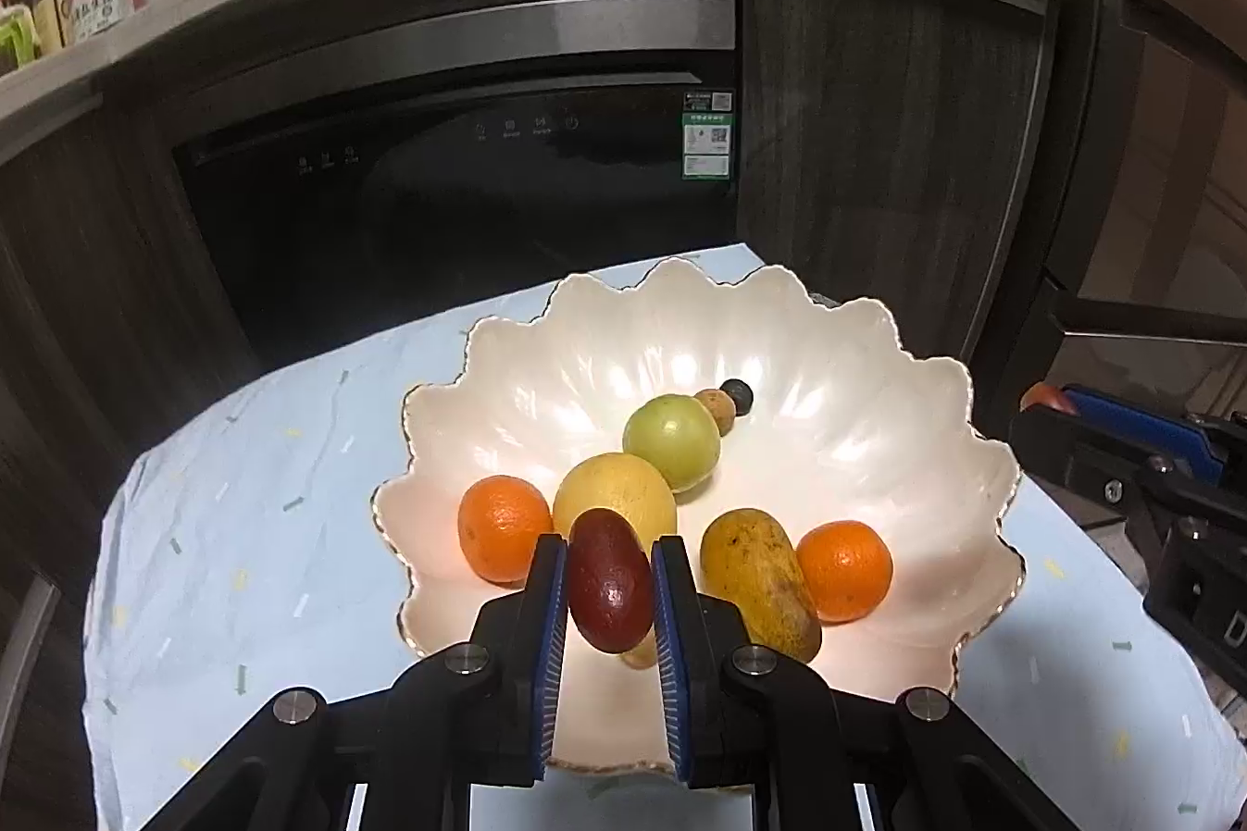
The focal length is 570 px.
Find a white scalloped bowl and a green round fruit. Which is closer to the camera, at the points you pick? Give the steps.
White scalloped bowl: at (854, 427), depth ≈ 29.2 cm
Green round fruit: at (669, 432), depth ≈ 26.0 cm
Comparison: 26.0 < 29.2
Closer: green round fruit
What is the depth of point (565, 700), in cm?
19.4
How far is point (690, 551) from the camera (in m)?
0.26
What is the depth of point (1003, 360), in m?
0.56
